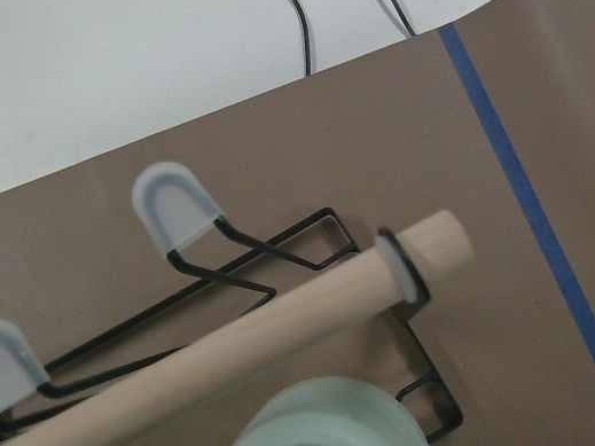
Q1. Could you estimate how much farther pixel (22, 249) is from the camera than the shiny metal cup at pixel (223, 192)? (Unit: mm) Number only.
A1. not in this picture

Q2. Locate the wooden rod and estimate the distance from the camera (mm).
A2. (233, 339), 118mm

